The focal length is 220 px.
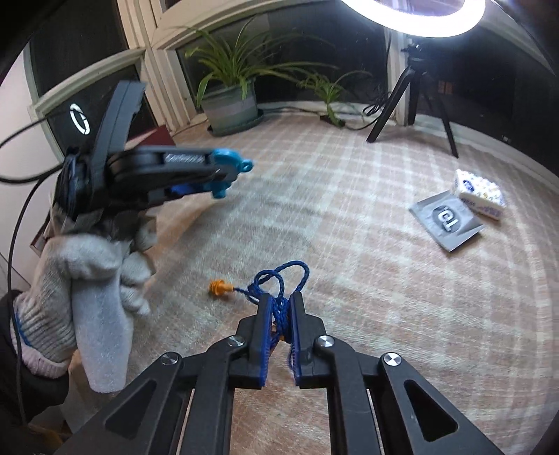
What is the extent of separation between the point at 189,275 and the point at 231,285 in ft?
0.173

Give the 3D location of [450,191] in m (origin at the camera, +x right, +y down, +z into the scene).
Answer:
(0.214, -0.065, 0.203)

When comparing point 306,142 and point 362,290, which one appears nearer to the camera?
point 362,290

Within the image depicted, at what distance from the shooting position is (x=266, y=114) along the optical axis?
50.6 cm

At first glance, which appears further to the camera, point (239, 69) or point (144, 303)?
point (239, 69)

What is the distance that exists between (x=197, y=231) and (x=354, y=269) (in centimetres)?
18.2

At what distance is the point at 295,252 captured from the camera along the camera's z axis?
0.202m

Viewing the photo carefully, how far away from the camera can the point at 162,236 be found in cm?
25.6

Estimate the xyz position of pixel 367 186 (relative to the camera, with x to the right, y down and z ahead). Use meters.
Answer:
(0.108, -0.071, 0.247)

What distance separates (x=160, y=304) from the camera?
18.8 cm

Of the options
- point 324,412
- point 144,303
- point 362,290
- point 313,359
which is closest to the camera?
point 313,359

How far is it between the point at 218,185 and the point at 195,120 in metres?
0.595

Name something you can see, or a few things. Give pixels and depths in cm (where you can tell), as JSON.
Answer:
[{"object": "grey knitted glove", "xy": [87, 266]}, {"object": "funnel", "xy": [228, 154], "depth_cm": 20.7}, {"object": "orange earplug", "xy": [218, 288], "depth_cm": 18.4}, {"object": "tissue pack", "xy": [480, 193]}, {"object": "bunched blue cord", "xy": [280, 280]}]

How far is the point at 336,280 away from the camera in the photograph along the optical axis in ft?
0.576

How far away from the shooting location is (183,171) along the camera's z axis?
0.135 metres

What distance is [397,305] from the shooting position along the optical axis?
14.9cm

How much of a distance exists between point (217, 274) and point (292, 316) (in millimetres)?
122

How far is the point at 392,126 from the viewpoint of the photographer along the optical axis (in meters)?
0.361
